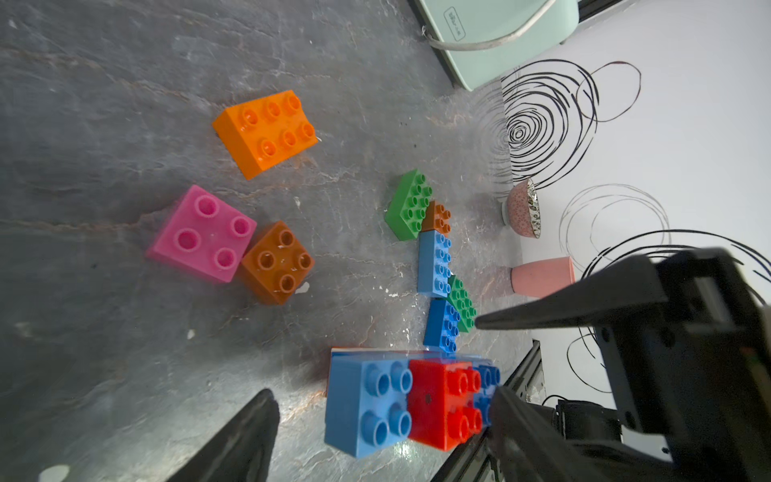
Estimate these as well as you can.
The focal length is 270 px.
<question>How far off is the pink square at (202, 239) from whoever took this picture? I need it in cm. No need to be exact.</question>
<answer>The camera is separated from the pink square at (202, 239) by 12 cm.</answer>
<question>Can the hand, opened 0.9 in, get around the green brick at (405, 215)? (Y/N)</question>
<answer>N</answer>
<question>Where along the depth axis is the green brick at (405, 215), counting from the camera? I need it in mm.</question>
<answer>The depth of the green brick at (405, 215) is 246 mm.</answer>
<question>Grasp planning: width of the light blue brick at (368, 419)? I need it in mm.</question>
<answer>The breadth of the light blue brick at (368, 419) is about 35 mm.</answer>
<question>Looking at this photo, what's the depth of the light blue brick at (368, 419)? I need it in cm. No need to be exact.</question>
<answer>Along the camera's viewing axis, the light blue brick at (368, 419) is 10 cm out.</answer>
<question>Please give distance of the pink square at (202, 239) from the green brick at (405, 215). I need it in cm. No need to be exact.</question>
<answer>The direct distance between the pink square at (202, 239) and the green brick at (405, 215) works out to 16 cm.</answer>
